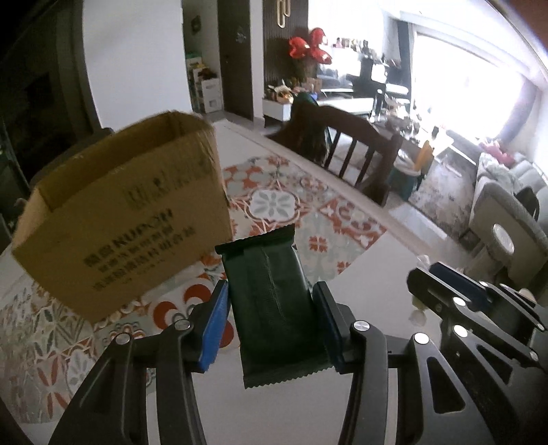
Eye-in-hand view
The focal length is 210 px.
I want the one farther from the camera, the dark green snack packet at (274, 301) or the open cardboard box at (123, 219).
open cardboard box
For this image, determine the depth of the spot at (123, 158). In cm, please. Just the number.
22.3
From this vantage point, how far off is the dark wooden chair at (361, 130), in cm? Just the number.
44.9
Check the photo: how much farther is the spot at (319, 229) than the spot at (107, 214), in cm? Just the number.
15.2
